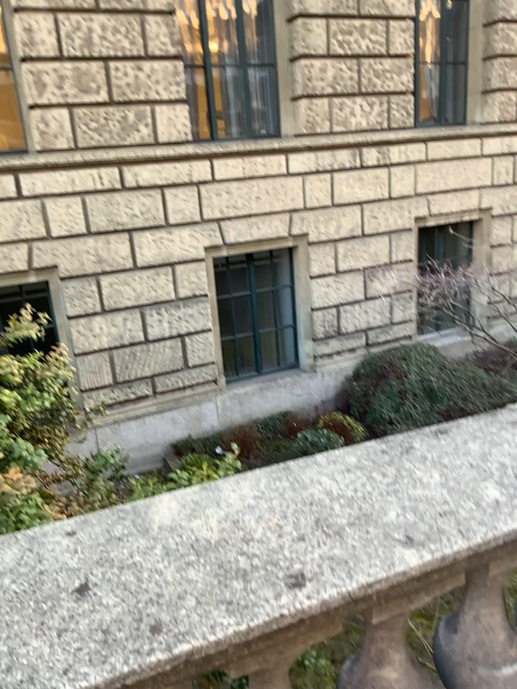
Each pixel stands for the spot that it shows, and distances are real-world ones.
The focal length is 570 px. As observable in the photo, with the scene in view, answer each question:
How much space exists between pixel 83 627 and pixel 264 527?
0.29 meters

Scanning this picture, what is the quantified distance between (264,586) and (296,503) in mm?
183

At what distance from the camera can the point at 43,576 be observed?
0.77 meters

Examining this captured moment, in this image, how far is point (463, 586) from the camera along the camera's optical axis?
119 cm

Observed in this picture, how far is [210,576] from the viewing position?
0.78 metres

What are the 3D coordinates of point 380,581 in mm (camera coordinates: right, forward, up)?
(169, 783, -337)

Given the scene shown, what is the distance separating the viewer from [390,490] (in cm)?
96

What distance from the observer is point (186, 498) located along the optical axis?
3.16ft

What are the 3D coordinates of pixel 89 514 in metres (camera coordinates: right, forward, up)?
(-0.29, 0.98, -0.31)

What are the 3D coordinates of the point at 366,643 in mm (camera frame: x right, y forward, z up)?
(214, 1116, -602)

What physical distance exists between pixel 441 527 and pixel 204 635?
396 mm

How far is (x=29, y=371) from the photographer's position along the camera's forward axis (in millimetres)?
1990

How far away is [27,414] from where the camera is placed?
2.06 m

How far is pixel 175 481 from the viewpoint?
1.43 metres

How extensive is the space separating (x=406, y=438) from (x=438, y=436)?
0.22ft

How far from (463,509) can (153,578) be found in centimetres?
50

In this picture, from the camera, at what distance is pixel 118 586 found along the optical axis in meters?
0.76
